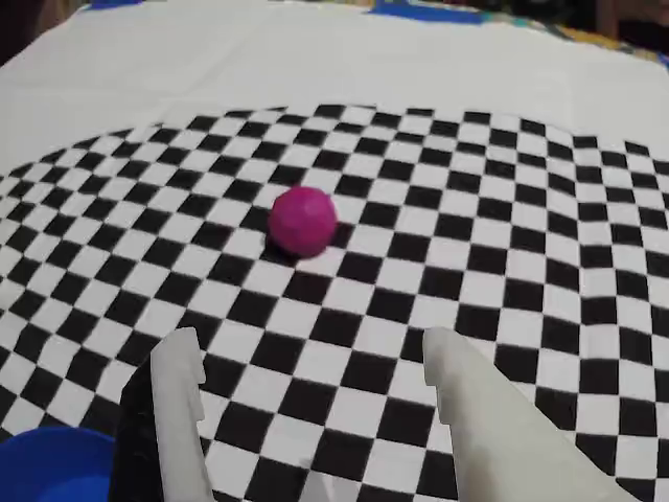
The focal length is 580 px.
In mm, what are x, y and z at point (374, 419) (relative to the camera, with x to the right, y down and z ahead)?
(0, 68, 216)

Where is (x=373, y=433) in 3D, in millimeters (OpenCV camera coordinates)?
(-1, 72, 212)

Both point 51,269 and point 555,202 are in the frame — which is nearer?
point 51,269

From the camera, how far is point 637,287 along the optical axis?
0.270 m

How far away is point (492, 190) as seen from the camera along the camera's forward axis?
1.068 ft

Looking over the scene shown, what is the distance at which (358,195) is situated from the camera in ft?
1.052

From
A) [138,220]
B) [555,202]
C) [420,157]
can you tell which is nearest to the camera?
[138,220]

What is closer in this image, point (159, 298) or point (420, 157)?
point (159, 298)

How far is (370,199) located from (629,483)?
0.673 ft

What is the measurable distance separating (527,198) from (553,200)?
0.017m

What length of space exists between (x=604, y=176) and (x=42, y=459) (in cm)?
35.2

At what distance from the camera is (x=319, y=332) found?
0.817 ft

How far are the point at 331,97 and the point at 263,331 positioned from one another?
0.703 feet

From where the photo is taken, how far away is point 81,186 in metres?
0.322

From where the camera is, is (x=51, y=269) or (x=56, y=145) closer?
(x=51, y=269)

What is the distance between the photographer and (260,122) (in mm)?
375

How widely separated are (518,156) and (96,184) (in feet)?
0.896

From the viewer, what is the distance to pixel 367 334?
24.9 cm

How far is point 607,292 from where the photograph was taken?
269 millimetres

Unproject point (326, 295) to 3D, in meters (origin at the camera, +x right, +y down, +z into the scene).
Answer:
(-0.023, 0.023, 0.266)

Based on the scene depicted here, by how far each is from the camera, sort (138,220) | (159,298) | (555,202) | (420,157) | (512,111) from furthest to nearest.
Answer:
(512,111) → (420,157) → (555,202) → (138,220) → (159,298)

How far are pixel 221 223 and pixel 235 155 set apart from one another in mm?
64

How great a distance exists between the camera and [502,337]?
24.9cm
